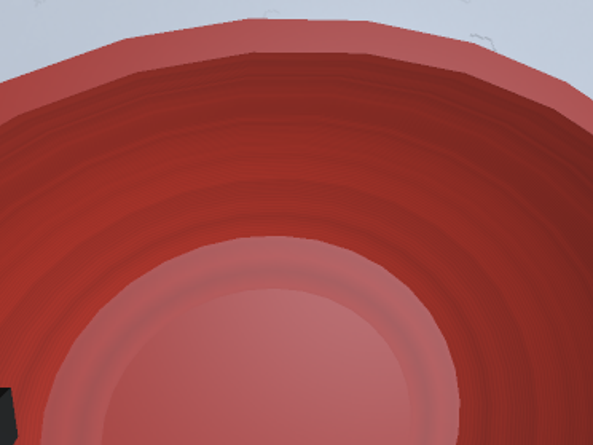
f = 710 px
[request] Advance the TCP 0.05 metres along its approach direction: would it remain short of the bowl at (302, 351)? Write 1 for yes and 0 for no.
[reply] 0
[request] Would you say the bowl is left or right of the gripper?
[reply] Left
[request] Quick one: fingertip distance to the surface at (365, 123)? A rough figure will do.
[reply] 0.04 metres
